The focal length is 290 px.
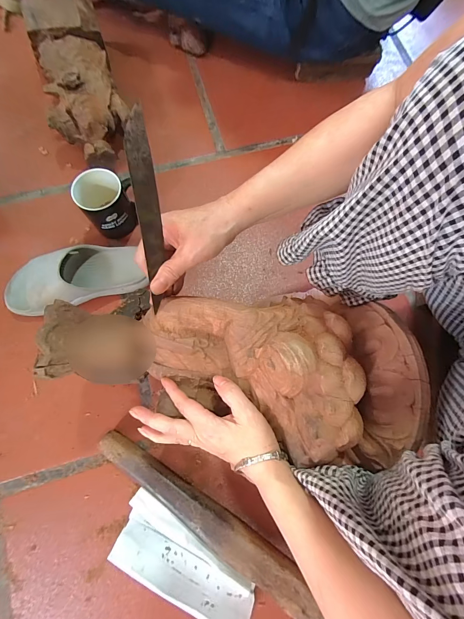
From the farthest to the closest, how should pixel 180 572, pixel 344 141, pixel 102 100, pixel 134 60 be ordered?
pixel 134 60, pixel 102 100, pixel 180 572, pixel 344 141

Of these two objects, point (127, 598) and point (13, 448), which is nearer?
point (127, 598)

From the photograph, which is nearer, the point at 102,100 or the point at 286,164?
the point at 286,164

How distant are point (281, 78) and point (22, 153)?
595mm

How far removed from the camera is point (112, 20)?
2.244 feet

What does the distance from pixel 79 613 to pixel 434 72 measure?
0.697 meters

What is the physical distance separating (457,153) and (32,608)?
0.694 metres

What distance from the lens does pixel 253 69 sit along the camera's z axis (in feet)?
2.185

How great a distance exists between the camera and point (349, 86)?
2.333 ft

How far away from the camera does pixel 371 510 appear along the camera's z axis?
0.248m

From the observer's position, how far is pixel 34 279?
0.479 metres

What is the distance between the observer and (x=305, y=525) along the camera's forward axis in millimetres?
257

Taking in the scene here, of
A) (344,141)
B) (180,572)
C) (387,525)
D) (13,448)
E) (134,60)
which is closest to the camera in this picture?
(387,525)

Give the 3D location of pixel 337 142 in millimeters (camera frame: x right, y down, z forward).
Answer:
(104, -164, 288)

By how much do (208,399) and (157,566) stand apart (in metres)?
0.258

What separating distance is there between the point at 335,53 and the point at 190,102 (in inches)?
12.21

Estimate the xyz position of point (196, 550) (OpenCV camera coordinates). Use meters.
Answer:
(-0.051, 0.349, 0.423)

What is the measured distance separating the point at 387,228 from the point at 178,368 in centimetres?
26.1

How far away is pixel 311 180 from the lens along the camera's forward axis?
0.302 metres

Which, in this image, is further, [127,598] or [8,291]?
[8,291]

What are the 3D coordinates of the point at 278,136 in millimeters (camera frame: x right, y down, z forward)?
(128, -480, 810)

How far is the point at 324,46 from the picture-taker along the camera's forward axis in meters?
0.566

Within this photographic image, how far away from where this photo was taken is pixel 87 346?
0.314m
